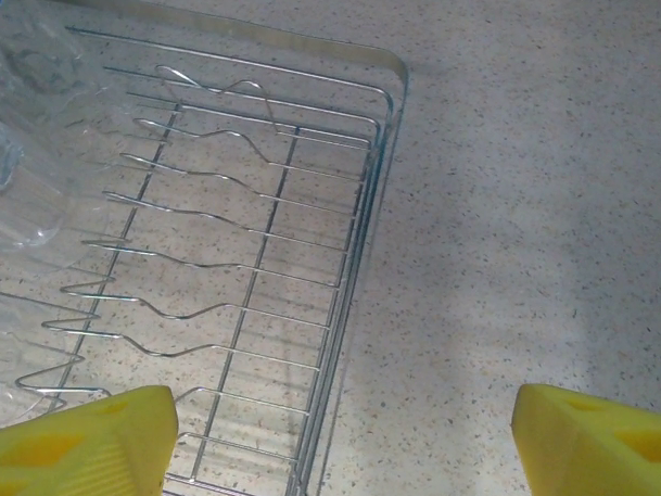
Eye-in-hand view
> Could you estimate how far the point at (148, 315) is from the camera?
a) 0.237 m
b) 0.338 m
b) 0.338 m
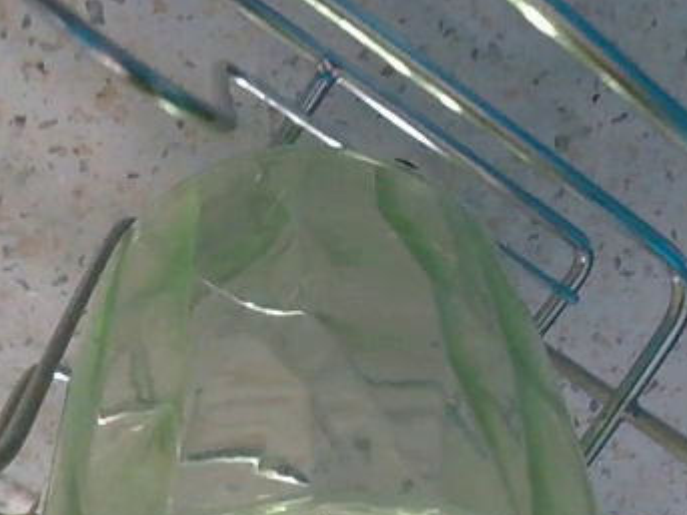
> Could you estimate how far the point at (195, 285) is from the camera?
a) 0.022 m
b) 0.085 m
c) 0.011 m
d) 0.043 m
b) 0.085 m
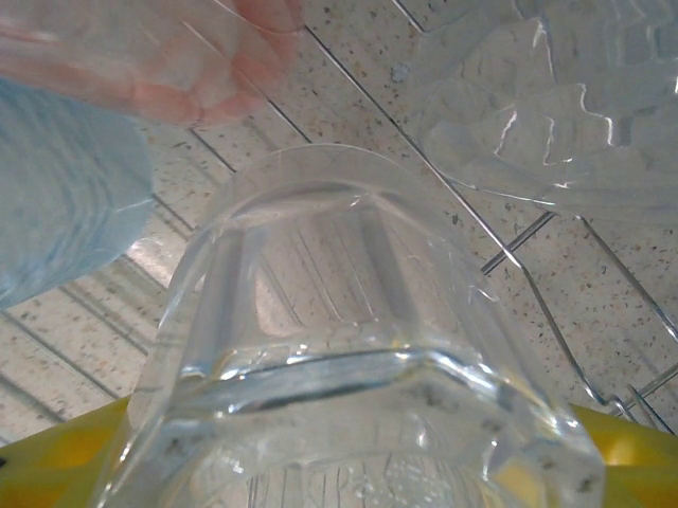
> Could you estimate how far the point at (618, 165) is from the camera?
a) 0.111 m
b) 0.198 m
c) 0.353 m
b) 0.198 m
